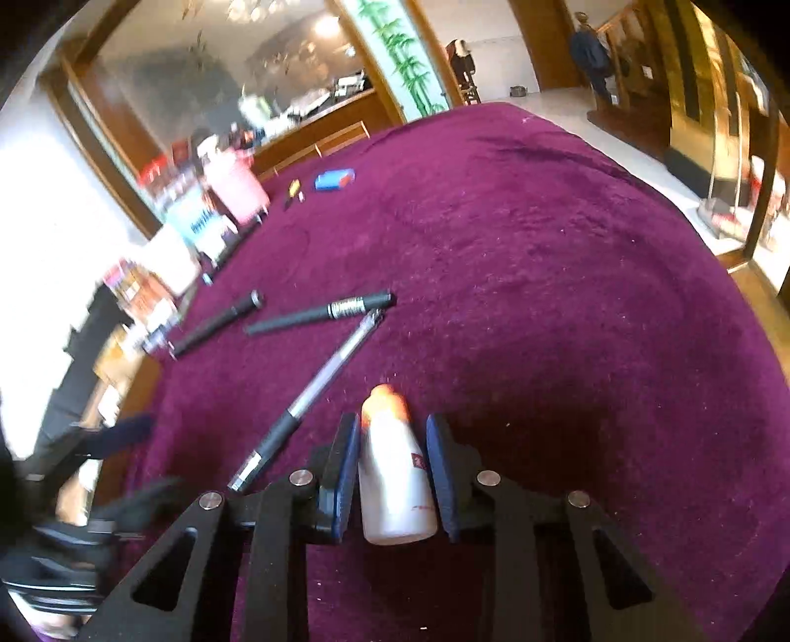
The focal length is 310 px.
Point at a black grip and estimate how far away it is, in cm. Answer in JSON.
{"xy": [284, 428], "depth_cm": 16.7}
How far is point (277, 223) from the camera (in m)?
0.420
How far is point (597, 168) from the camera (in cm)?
19.1
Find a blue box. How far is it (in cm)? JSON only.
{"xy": [335, 179], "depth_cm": 39.7}
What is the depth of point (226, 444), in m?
0.187
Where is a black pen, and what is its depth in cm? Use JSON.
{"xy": [217, 321], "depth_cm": 27.9}
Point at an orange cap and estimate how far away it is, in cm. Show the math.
Pixel: (384, 404)
Edge pixels: (361, 408), (405, 402)
Size in pixels = √((405 − 361)² + (408 − 402)²) = 44 px
Real size ≈ 1.9 cm
Distance = focal length × real size / size in pixels = 310 × 1.9 / 44 = 13.4 cm
